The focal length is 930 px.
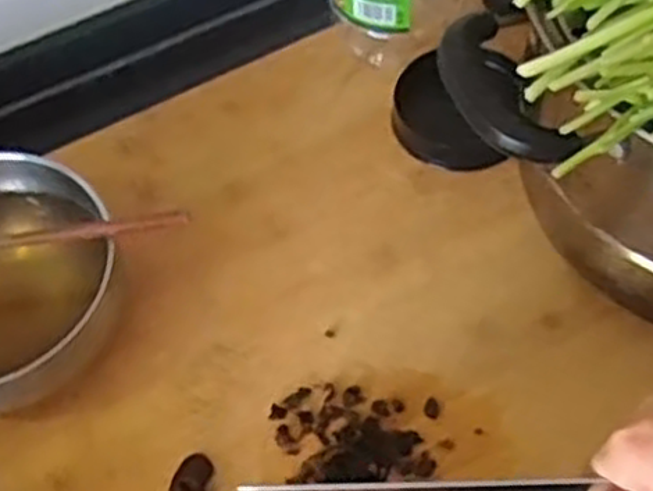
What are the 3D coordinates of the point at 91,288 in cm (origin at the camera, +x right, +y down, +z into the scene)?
(-14.5, 2.7, 57.0)

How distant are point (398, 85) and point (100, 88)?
0.23 metres

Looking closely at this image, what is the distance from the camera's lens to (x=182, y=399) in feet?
1.75

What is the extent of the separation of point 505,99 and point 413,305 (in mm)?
176

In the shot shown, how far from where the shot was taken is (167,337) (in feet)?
1.82

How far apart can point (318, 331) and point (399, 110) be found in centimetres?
16.5

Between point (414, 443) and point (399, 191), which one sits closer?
point (414, 443)

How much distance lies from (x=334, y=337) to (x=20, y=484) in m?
0.20

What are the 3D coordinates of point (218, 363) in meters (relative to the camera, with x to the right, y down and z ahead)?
(-0.064, 0.070, 0.544)

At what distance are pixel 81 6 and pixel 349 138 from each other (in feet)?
0.72

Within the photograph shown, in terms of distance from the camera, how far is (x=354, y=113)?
0.64m

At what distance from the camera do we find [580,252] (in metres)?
0.50

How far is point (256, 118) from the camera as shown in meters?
0.66

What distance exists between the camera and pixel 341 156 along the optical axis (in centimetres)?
62.7

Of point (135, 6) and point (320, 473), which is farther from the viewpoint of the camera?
point (135, 6)

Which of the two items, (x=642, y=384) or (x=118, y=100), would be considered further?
(x=118, y=100)

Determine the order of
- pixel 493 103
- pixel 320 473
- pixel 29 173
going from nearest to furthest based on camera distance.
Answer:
pixel 493 103 < pixel 320 473 < pixel 29 173

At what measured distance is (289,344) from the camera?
547 millimetres

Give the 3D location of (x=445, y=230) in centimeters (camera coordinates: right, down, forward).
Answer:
(7.5, -0.9, 58.8)

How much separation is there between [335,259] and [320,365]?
0.07 m

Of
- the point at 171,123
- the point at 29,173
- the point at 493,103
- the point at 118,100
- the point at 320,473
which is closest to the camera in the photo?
the point at 493,103

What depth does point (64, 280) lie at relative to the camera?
57.0cm

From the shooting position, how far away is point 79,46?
70.4 cm
